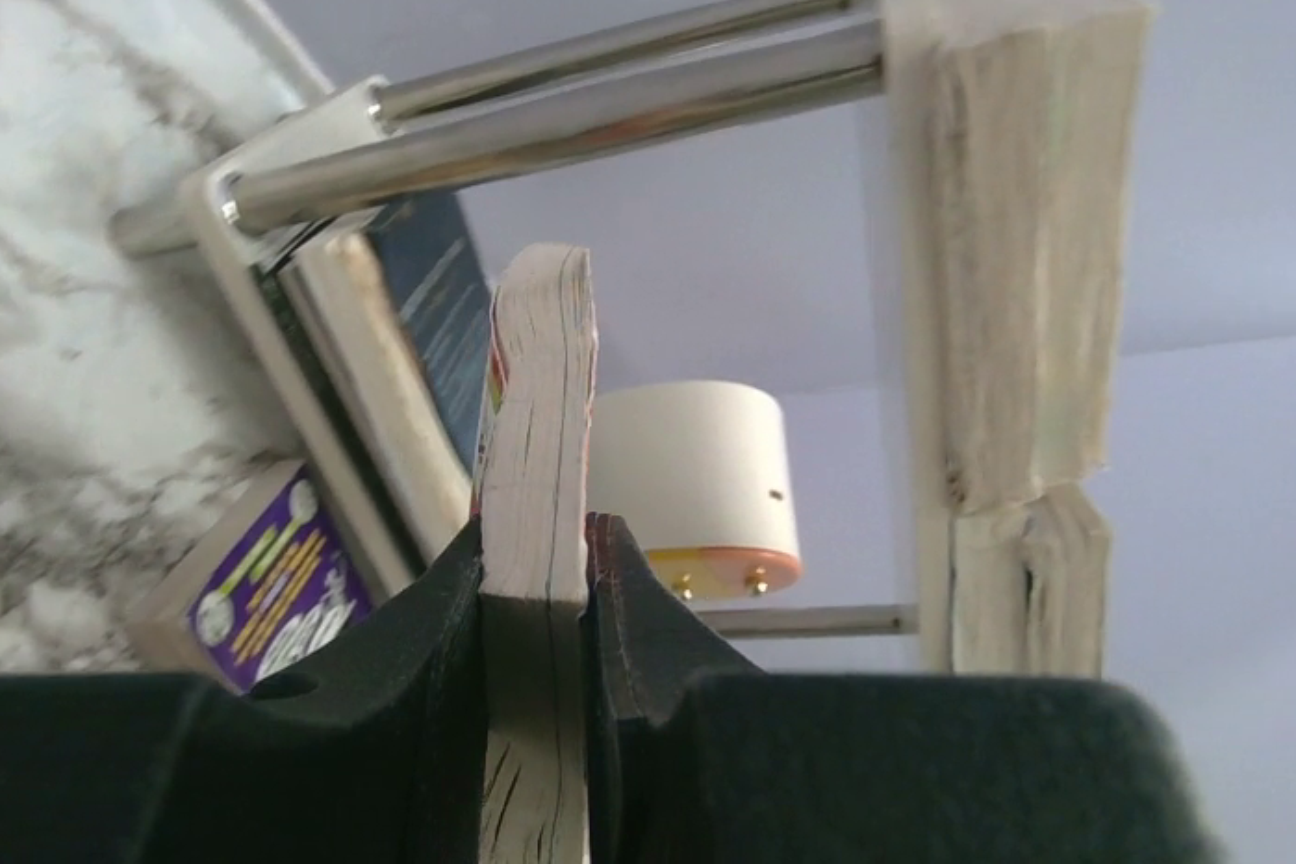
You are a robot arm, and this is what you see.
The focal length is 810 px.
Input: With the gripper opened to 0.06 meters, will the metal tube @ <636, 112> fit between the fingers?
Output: Yes
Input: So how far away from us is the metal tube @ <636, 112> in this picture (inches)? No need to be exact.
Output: Approximately 12 inches
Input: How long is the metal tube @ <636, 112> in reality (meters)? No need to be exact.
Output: Approximately 0.26 meters
